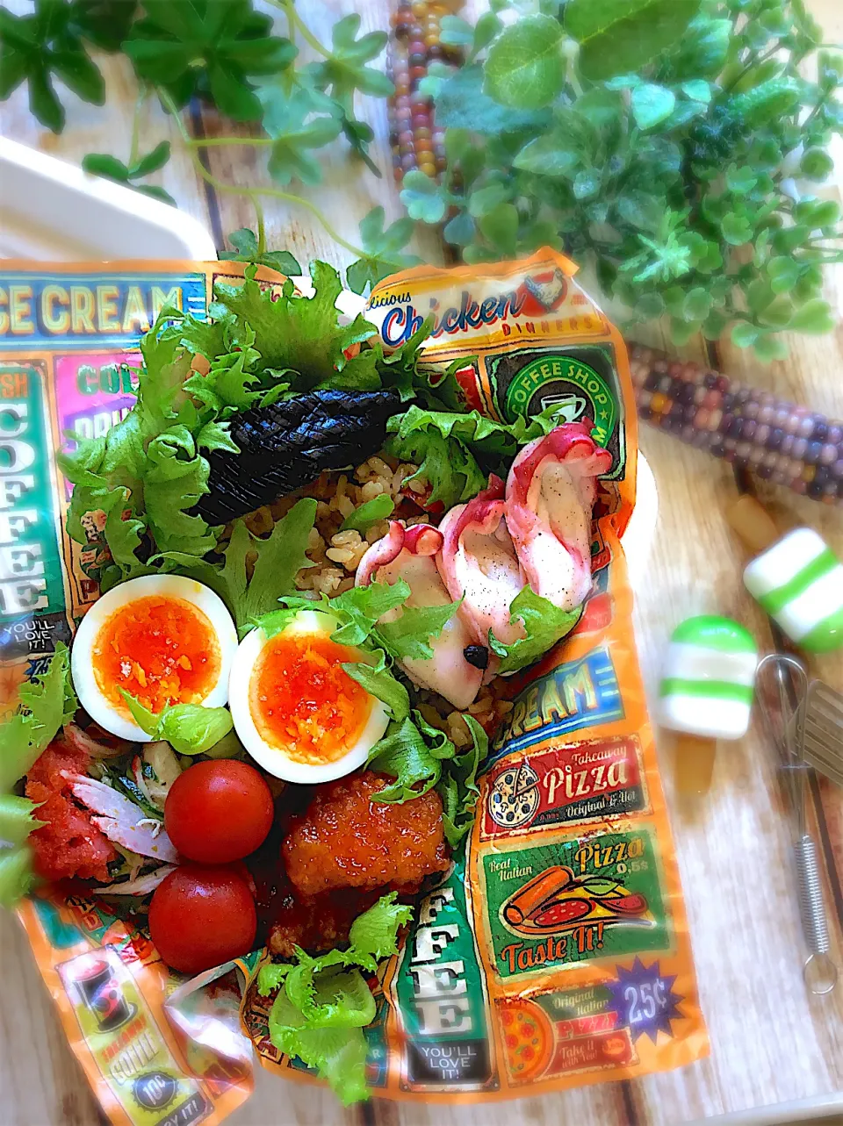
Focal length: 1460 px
From the image, the width of the red cherry tomato at x=218, y=811 is estimated at 2.9 cm.
To fit around the halved soft-boiled egg at x=303, y=700, the fingers should spread 4.2 cm.
In reality, the green frilly lettuce leaf at x=334, y=1000 is 3.2 cm wide.
The fried chicken piece at x=364, y=839 has a width of 3.1 cm.
A ruler laid along the fried chicken piece at x=364, y=839 would read about 4.4 cm.
A gripper closing on the cherry tomato at x=202, y=918 needs an opening of about 3.0 cm.
The real-world distance between the cherry tomato at x=202, y=918 and the green frilly lettuce leaf at x=334, y=1000 is approximately 4.2 cm.
